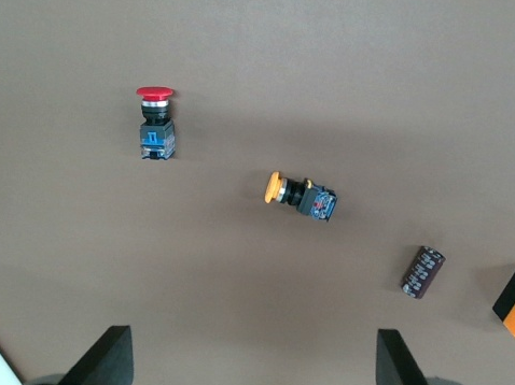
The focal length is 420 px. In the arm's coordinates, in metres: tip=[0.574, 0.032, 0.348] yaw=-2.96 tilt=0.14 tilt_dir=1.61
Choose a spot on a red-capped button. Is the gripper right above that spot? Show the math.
Red-capped button: at (155, 94)
Spot straight below the gripper: (279, 164)
Error right in the picture ~ -0.132 m
Error up in the picture ~ 0.085 m
Picture right, in the arm's axes = (cos(yaw), sin(yaw)) = (cos(-2.96), sin(-2.96)) = (-0.984, -0.181)
Picture up, in the arm's axes = (-sin(yaw), cos(yaw)) = (0.181, -0.984)
Move = error right * picture right + error up * picture up = -0.132 * (-0.984, -0.181) + 0.085 * (0.181, -0.984) = (0.145, -0.060) m
Target = tip + move = (0.574, 0.032) + (0.145, -0.060) = (0.719, -0.028) m
Length of the move = sqrt(0.145**2 + (-0.060)**2) = 0.157 m
Lined up (within 0.02 m)? 0.157 >= 0.02, so no
